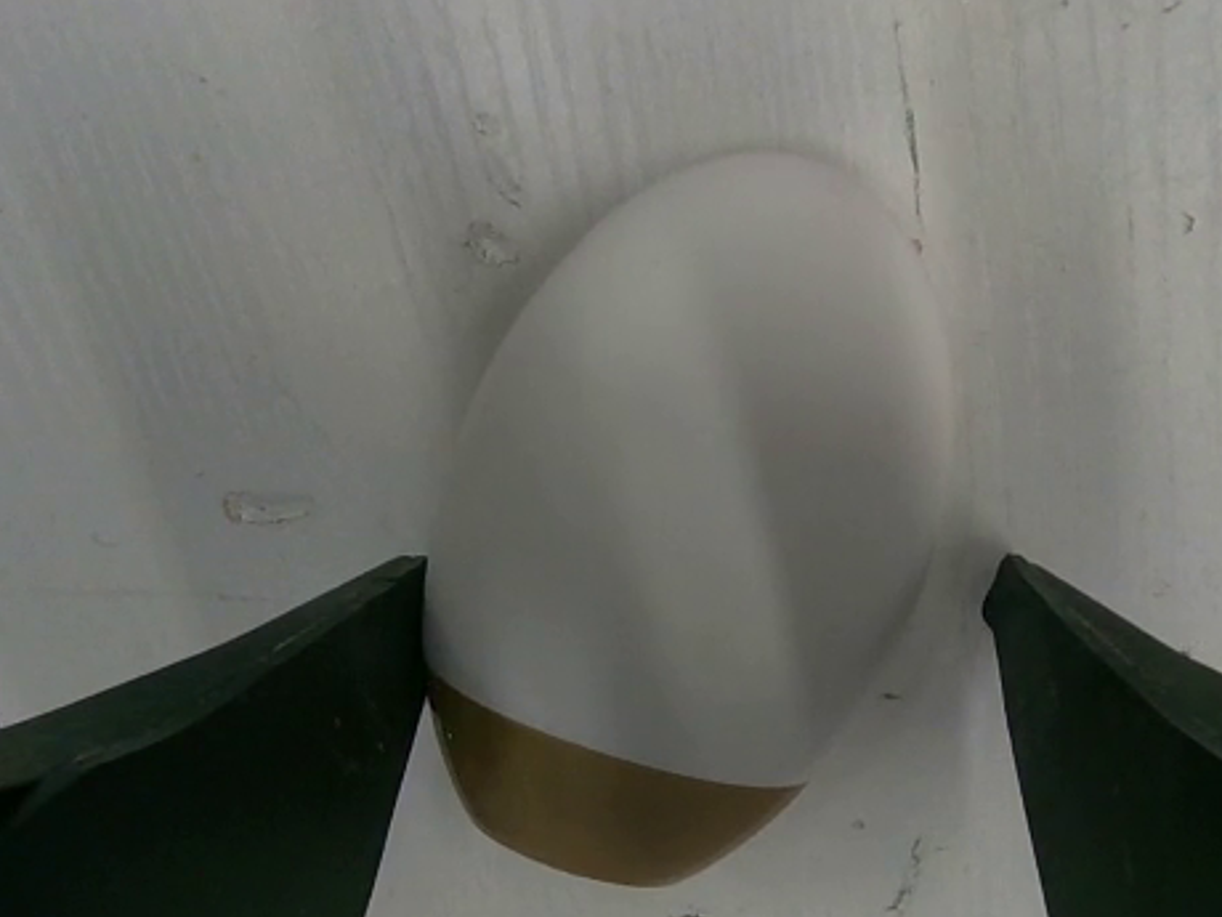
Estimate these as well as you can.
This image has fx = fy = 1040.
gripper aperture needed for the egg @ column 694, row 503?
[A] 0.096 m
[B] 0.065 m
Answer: B
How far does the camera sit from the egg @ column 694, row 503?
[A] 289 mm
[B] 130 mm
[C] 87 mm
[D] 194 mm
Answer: B
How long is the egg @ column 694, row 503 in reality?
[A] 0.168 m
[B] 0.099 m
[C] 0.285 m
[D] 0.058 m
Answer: B
